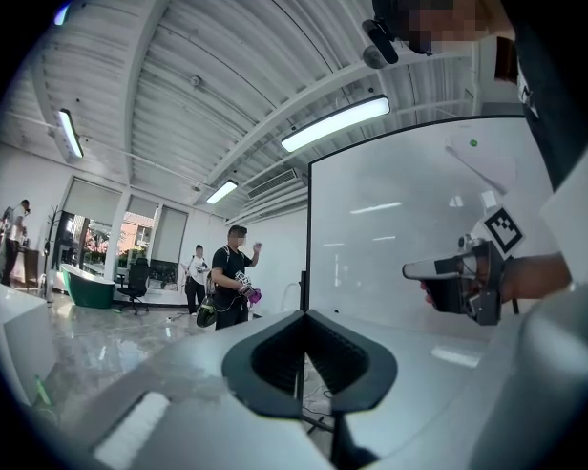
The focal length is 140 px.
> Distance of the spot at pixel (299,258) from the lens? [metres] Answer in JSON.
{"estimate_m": 2.51}
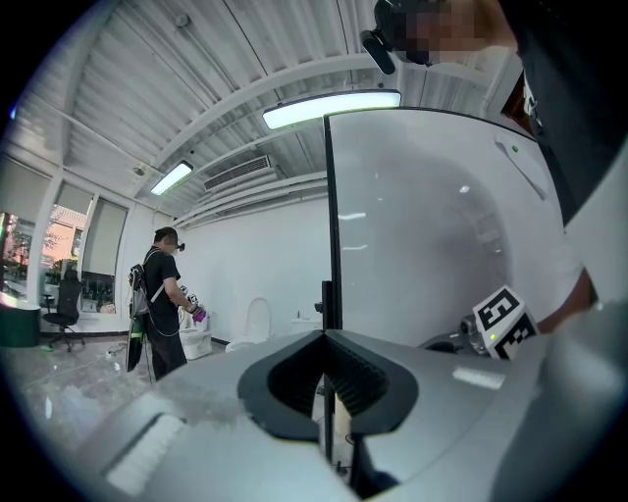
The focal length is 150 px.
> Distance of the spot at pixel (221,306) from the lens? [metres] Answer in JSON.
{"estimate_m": 2.15}
